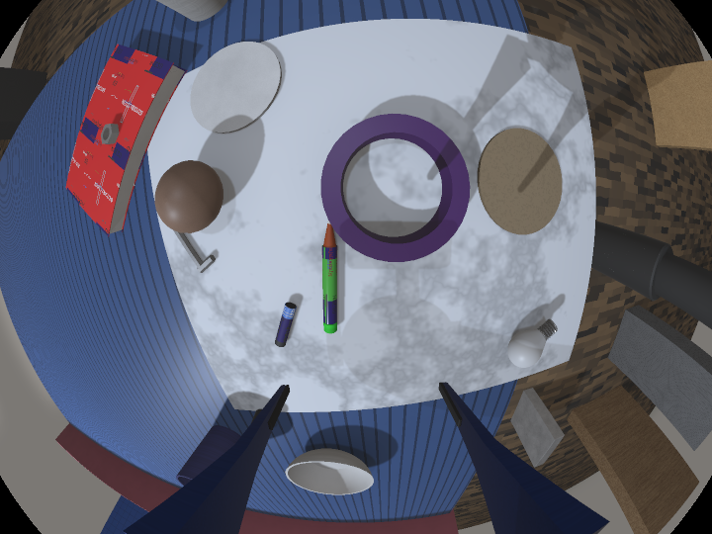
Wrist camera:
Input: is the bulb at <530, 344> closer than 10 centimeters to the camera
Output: Nope
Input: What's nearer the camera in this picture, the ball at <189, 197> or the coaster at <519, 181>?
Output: The ball
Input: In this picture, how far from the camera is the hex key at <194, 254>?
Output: 19.9 centimeters
